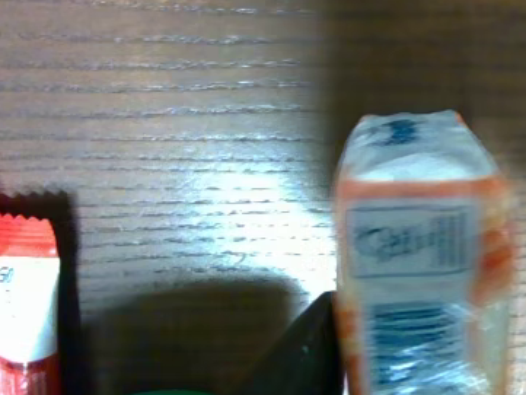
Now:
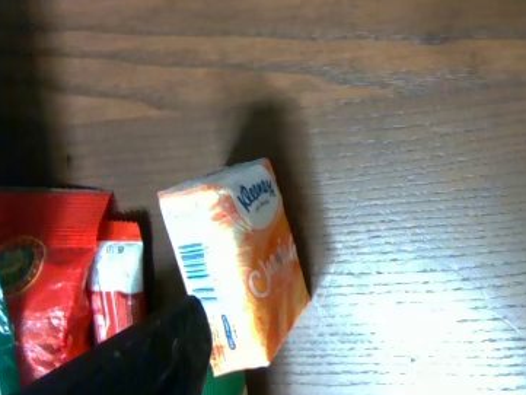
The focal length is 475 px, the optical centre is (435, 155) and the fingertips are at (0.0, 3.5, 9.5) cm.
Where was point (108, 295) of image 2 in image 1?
out of view
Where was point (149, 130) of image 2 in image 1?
[81, 26]
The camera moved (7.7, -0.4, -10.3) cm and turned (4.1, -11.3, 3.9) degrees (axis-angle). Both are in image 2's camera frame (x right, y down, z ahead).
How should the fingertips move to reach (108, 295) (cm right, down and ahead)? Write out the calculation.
Same point in image 1: out of view, so can't triangulate
Depth by eye ≈ 22.6 cm
Right of the camera ≈ -15.8 cm
Down from the camera ≈ 6.8 cm
From the fingertips = (right, down, depth) - fingertips = (-15.8, 6.8, 22.6) - (0.0, 3.5, 9.5) = (-15.8, 3.3, 13.1) cm
Between the fingers? no
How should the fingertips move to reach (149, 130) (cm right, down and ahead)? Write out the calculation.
Same point in image 1: (81, 26)
Lens distortion: small
Without the rotation = (81, 26) rotated by (-4.1, 11.3, -3.9) degrees = (208, 93)
Disparity in x = 208 - 149 = 59 px
Pixels from centre = 208 - 435 = -227 px
Depth = (focal length × move right - pixels from centre × move ahead) / disparity = (475 × 7.7 - (-227) × (-10.3)) / 59 = (3657.5 - 2338.1) / 59 = 1319.4 / 59 = 22.4 cm
Right of the camera ≈ -13.7 cm
Down from the camera ≈ -1.2 cm
From the fingertips = (right, down, depth) - fingertips = (-13.7, -1.2, 22.4) - (0.0, 3.5, 9.5) = (-13.7, -4.7, 12.9) cm
Between the fingers? no
